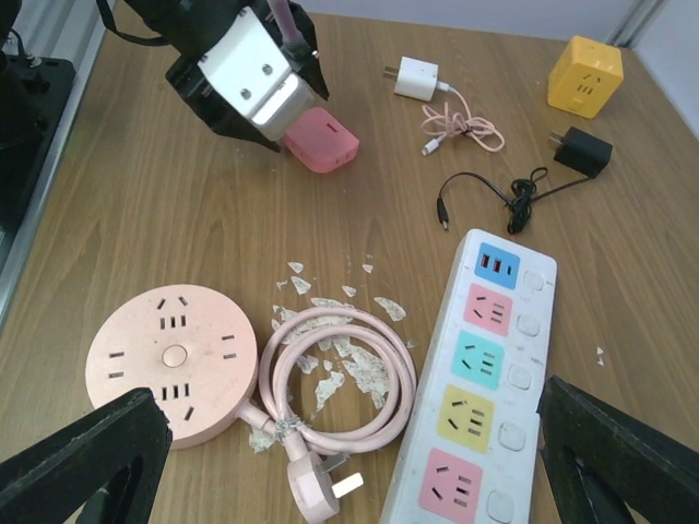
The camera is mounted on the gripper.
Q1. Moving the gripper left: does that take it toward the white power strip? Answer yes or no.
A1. No.

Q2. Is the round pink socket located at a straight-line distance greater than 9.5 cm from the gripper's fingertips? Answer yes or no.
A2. Yes.

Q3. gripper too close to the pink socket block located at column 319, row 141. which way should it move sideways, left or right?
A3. right

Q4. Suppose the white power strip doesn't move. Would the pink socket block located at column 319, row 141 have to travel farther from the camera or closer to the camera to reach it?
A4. closer

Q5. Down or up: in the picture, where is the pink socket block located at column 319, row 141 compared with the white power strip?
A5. up

